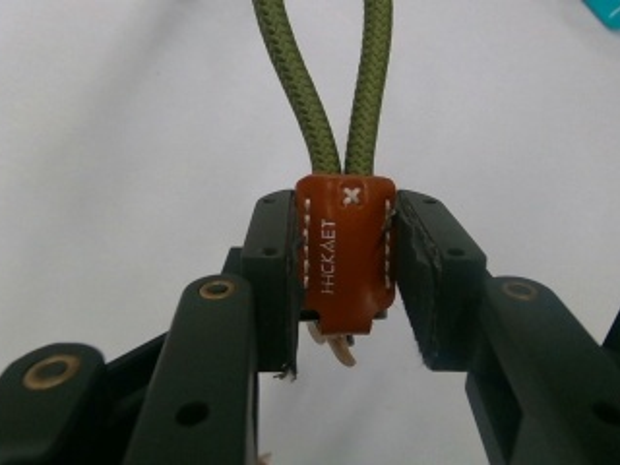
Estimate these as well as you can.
Operator: Can you tell me whether the point at (301, 241) or the point at (485, 359) is closer to the camera?
Robot: point at (485, 359)
Operator: Can you tell me whether the point at (252, 316) or the point at (123, 330) is closer to the camera?
Robot: point at (252, 316)
Operator: Camera distance of the point at (328, 403)? (Unit: mm)
Robot: 202
Operator: Tell me how far into the scene the point at (55, 305) sits, measured from the camera. (Unit: mm)
Robot: 197
Operator: Estimate how far from the lens the point at (119, 144) is. (Unit: mm)
Robot: 210
Operator: Roughly how far is the point at (119, 144) from the point at (328, 403) in the actual scene? (Unit: mm)
Robot: 164
Operator: Checking: how far is the point at (485, 359) from the point at (55, 305)? (Unit: mm)
Robot: 193
Operator: How much distance lies between the point at (123, 330) and the point at (301, 241), point to point? (Unit: mm)
Robot: 132
